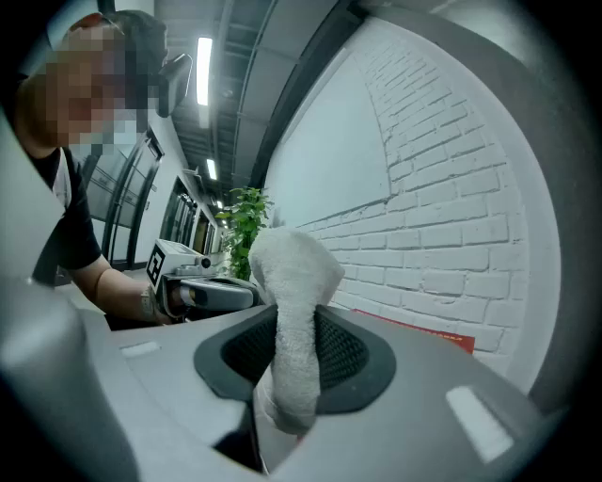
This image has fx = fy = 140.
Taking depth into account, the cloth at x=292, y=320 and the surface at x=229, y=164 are four hundred eight centimetres apart.
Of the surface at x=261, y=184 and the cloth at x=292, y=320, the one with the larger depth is the surface at x=261, y=184.
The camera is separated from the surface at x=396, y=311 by thirty-seven centimetres.
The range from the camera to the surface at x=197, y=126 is two hundred six centimetres.
